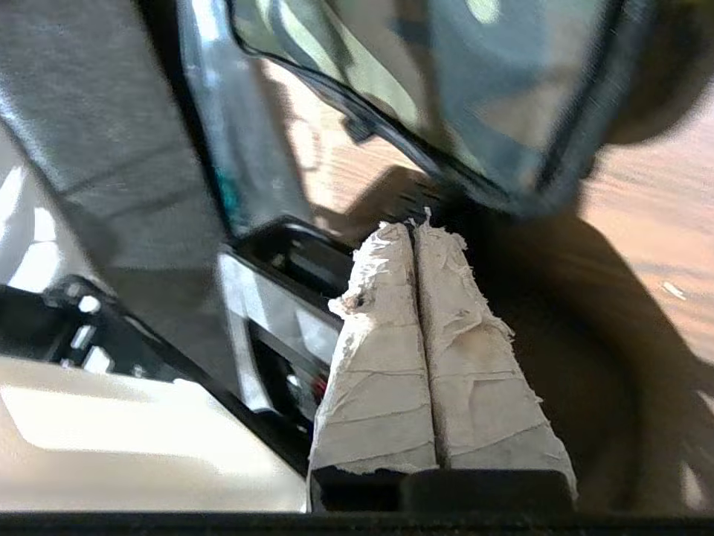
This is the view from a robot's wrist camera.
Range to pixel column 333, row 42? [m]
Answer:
0.355 m
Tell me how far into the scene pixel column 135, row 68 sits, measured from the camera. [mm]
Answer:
696 mm
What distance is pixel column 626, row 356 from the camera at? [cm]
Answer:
51.9 cm
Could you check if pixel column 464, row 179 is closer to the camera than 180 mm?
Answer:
no
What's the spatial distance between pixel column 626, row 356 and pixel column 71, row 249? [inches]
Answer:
29.6 in
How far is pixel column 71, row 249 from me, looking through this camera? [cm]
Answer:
71.7 cm
